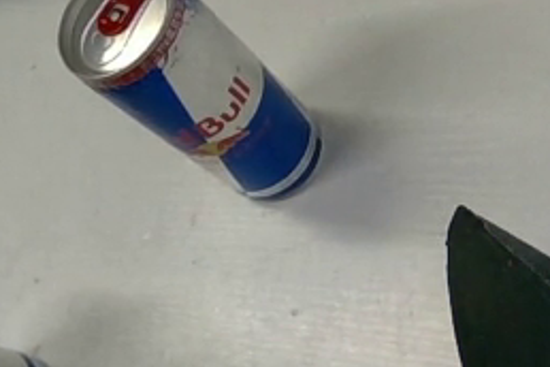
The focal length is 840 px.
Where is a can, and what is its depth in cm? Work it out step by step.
Position in the image: (141, 39)
Opposite edges: (150, 127), (237, 39)
Apparent size = sqrt((237 - 150)^2 + (127 - 39)^2) = 124 px
Physical size: about 4.8 cm
Distance from the camera = focal length * physical size / apparent size = 840 * 4.8 / 124 = 32.5 cm
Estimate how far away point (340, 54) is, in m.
0.414
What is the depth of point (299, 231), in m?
0.385
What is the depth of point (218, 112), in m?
0.329
